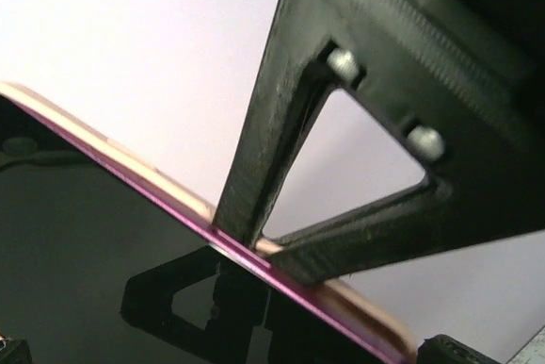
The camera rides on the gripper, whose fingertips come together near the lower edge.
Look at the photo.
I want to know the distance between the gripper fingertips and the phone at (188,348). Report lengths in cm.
1.5 cm
